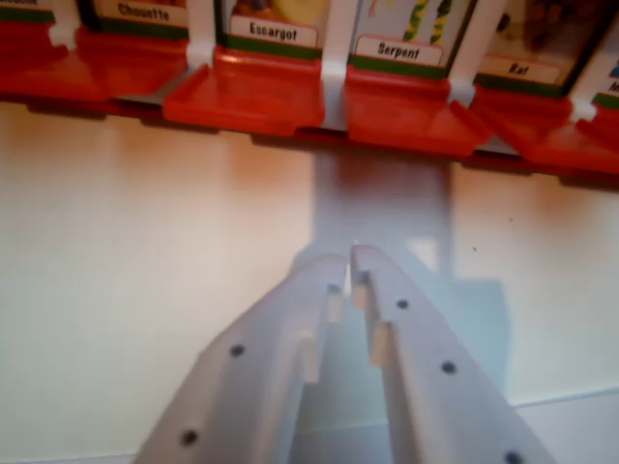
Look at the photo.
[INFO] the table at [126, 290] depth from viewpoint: 9.4 centimeters.
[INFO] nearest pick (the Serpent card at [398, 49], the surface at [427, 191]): The Serpent card at [398, 49].
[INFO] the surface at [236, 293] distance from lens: 9.6 centimeters.
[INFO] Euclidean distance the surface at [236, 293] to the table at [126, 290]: 3.0 centimeters.
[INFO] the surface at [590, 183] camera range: 10.6 centimeters.
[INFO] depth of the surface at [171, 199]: 9.7 centimeters.
